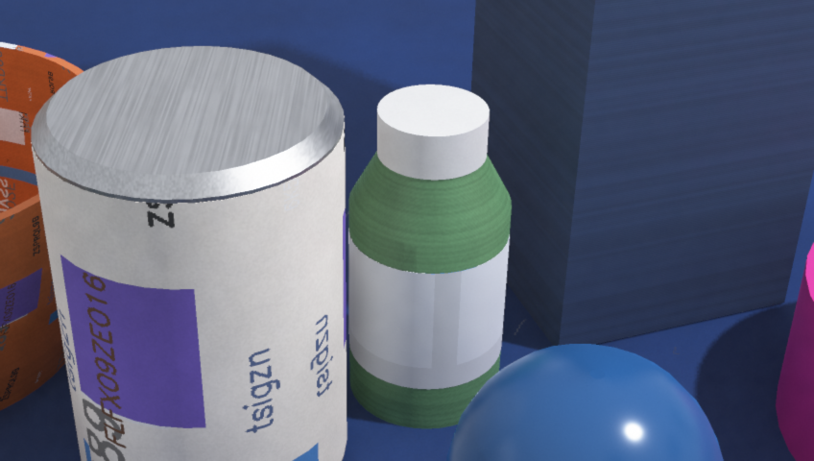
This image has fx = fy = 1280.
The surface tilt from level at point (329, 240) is 90°.
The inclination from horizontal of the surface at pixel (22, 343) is 75°.
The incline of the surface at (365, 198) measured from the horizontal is 62°.
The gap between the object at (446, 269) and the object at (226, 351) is 0.8 cm.
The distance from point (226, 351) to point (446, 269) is 7.1 cm.
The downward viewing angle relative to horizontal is 33°.
